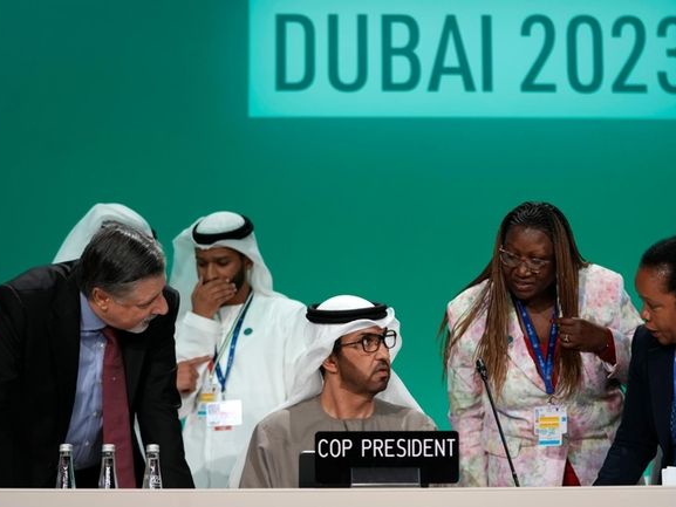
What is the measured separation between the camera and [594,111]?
10704 mm

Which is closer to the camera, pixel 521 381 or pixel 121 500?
pixel 121 500

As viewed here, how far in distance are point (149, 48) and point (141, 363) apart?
3.99m

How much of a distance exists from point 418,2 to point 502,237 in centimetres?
317

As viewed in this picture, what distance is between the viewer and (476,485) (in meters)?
7.31

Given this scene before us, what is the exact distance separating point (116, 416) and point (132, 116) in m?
4.09

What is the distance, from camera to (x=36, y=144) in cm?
1067

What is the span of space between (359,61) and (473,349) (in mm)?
3263

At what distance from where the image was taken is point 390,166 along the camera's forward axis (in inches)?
422

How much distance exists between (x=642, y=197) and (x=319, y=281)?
137 centimetres

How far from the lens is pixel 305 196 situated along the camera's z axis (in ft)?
35.2

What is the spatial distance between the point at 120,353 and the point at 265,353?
7.93 ft

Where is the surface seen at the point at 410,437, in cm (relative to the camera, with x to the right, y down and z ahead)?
(14, 35, 505)

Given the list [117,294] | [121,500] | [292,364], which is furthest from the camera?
[292,364]

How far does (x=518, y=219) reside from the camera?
24.9 feet

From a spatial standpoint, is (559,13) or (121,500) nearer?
(121,500)

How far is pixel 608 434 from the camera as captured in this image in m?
7.49

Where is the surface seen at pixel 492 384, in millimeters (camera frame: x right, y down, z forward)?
(436, 370, 7412)

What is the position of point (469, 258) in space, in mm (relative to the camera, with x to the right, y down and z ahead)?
(538, 19, 10782)

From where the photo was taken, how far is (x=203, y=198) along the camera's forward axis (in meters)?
10.6

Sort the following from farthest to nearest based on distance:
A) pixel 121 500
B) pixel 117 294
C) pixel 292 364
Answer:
pixel 292 364 → pixel 117 294 → pixel 121 500

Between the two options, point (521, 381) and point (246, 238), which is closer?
point (521, 381)

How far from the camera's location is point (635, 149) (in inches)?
424
